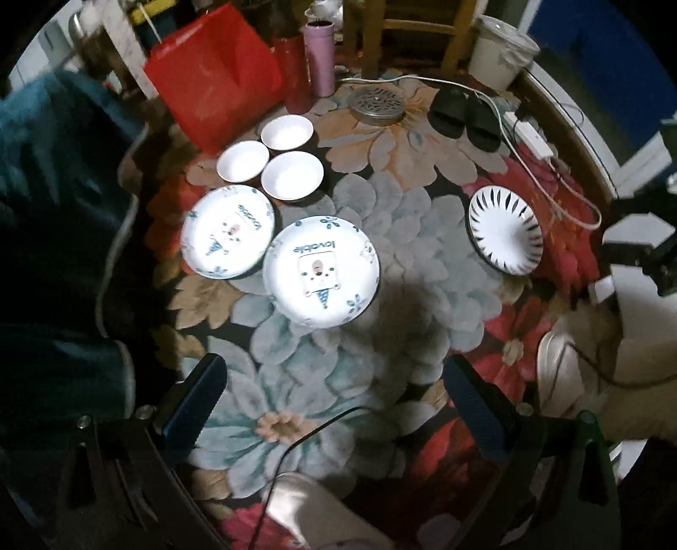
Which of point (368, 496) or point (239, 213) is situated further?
point (239, 213)

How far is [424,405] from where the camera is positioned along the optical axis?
1.263 ft

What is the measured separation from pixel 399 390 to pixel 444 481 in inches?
8.49

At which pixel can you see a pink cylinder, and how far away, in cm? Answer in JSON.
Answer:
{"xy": [320, 59], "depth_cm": 43.8}

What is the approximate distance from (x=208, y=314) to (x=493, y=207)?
606 mm

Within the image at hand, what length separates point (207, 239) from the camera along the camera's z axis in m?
0.448

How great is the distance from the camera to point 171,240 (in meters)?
0.460

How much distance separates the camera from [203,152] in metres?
0.518

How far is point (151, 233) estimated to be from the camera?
1.518 feet

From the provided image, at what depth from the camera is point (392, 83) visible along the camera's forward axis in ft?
1.902

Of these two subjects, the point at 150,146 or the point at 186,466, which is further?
the point at 150,146

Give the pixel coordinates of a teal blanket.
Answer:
(55, 169)

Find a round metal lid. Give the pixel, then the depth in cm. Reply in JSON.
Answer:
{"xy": [377, 106], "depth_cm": 50.4}

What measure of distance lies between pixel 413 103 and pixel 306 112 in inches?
11.25

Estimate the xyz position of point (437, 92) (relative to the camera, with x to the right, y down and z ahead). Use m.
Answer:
(0.294, -0.558, 0.577)

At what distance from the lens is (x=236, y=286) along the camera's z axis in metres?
0.438

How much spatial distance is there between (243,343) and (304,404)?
144mm

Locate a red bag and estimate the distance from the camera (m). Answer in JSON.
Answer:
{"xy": [216, 76], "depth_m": 0.333}

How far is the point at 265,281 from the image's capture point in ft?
1.314

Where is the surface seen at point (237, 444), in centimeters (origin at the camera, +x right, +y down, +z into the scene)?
(-17.6, 28.5, 36.6)

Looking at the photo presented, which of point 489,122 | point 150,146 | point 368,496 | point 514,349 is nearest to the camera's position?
point 368,496
